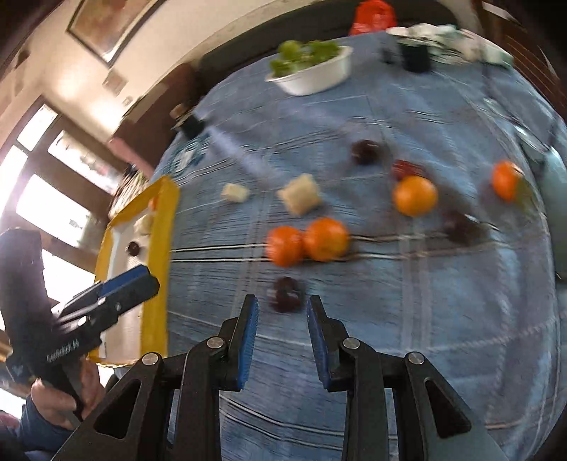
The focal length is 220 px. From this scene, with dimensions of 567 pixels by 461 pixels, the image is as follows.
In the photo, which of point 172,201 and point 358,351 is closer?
point 358,351

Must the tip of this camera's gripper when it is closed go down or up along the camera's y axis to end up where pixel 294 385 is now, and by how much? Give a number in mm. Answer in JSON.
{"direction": "down", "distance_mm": 72}

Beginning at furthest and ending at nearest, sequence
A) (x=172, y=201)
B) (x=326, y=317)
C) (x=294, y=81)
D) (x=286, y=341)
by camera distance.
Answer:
1. (x=172, y=201)
2. (x=294, y=81)
3. (x=286, y=341)
4. (x=326, y=317)

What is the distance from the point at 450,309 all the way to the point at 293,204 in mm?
159

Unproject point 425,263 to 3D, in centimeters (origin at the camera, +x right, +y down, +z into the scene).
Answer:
(11.0, 1.4, 13.9)

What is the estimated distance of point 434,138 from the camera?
0.166 meters

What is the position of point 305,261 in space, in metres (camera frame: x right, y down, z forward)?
(0.022, 0.015, 0.190)

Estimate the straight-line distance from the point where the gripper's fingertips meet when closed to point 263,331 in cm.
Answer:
6.8

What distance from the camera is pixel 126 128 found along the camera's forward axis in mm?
977

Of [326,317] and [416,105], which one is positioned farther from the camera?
[416,105]

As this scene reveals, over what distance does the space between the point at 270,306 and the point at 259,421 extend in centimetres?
10.7

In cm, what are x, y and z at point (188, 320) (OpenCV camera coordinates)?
(-10.8, 8.8, 22.9)

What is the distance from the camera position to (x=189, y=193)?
1.129 ft

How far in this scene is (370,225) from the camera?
173mm

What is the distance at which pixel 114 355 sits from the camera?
268 millimetres

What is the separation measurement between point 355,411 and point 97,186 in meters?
3.528

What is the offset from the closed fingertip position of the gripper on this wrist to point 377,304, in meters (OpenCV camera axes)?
(0.071, 0.008, 0.017)

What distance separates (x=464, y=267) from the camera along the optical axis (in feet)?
0.393

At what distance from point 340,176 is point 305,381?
191mm

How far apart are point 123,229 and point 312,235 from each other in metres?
0.473

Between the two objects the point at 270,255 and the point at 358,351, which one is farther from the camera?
the point at 270,255

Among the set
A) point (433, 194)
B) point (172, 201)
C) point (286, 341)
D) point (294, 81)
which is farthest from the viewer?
point (172, 201)

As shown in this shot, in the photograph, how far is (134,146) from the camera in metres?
1.061

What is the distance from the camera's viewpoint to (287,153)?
261 mm

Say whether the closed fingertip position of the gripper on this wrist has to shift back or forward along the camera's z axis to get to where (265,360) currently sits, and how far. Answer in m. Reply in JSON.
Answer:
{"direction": "forward", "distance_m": 0.038}

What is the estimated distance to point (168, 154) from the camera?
0.485 metres

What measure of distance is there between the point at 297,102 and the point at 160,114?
4.601 feet
